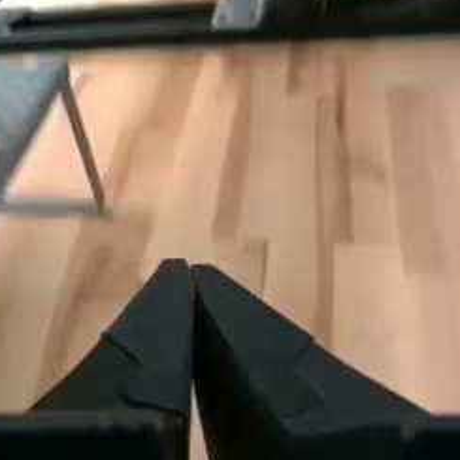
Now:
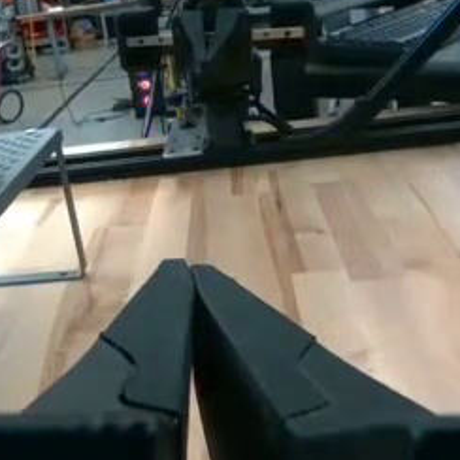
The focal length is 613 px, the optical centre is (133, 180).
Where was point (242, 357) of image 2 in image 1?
on the gripper
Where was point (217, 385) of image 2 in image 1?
on the gripper
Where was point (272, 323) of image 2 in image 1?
on the gripper
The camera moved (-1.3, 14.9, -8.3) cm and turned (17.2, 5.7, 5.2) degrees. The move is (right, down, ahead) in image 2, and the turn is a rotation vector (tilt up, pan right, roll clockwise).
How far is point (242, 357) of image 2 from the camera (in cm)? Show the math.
In image 1: it moves with the camera, so can't triangulate
Depth ≈ 7.2 cm
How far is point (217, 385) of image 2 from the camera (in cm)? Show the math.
In image 1: it moves with the camera, so can't triangulate
Depth ≈ 8.2 cm
